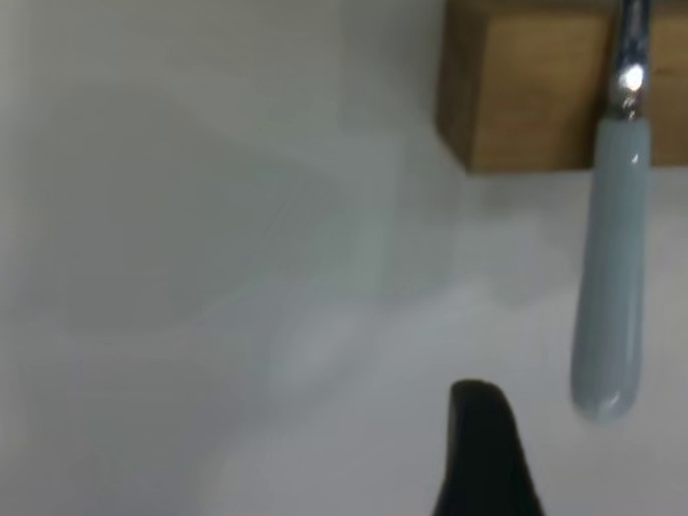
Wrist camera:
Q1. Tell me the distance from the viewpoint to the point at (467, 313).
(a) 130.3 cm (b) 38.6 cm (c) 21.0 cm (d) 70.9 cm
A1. (c)

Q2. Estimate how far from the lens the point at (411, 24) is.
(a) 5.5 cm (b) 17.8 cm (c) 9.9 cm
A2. (b)

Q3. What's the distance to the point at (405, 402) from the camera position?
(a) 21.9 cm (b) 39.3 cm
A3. (a)

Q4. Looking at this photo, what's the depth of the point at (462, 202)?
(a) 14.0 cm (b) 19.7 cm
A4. (b)

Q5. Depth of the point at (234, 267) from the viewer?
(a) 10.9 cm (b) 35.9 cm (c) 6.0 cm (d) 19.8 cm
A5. (d)

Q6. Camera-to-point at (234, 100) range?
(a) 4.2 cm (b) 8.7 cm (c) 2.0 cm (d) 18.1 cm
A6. (d)

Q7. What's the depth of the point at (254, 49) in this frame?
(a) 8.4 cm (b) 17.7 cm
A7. (b)

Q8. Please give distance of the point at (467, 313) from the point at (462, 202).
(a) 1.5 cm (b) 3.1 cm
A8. (b)

